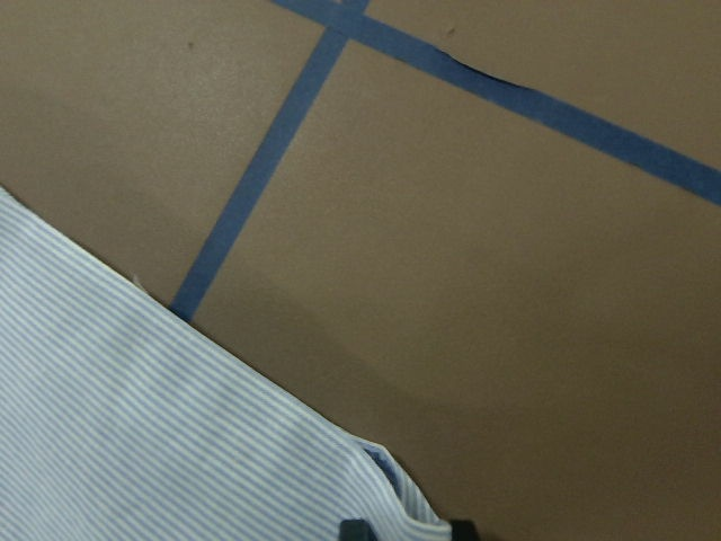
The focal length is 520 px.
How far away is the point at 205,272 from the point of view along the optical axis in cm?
19.1

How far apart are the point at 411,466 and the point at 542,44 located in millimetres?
147

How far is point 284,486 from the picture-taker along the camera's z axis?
17.2cm

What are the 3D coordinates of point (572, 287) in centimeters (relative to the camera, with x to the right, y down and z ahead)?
(6.7, 0.6, 16.5)

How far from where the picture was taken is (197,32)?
20.4cm

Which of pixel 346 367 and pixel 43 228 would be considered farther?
pixel 43 228

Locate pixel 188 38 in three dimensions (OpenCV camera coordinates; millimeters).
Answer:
(-68, -90, 204)

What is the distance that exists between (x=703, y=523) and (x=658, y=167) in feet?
0.351

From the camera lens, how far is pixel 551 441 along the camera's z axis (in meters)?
0.161

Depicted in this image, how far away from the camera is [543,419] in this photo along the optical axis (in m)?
0.162

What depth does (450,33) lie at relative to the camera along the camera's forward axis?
0.183m

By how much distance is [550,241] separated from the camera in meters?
0.168

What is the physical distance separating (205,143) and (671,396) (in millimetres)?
179

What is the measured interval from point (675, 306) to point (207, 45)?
0.189 m

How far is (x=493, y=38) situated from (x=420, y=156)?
0.048m

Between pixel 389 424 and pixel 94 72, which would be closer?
pixel 389 424

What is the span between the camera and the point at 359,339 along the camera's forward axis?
17.6 cm

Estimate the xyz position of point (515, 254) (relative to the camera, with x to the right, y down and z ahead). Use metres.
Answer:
(0.050, -0.005, 0.170)

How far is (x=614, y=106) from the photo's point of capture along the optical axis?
16.9 centimetres

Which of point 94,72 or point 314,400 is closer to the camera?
point 314,400

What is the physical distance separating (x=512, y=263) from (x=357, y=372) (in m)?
0.063
